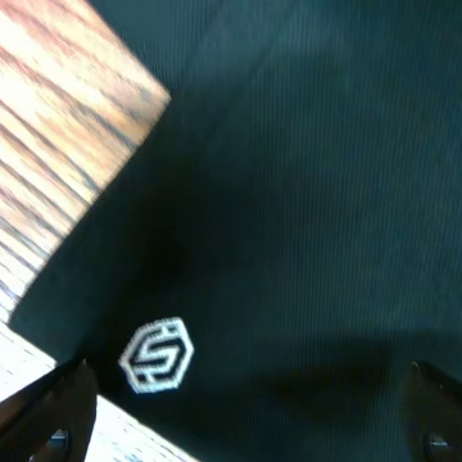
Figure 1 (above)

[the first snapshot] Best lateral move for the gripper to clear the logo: right.
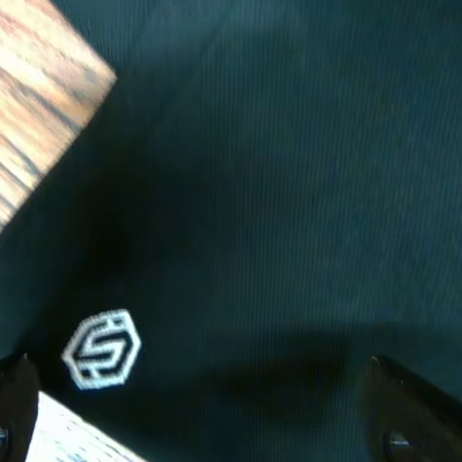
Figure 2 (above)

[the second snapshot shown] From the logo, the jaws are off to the right as seen in the photo.
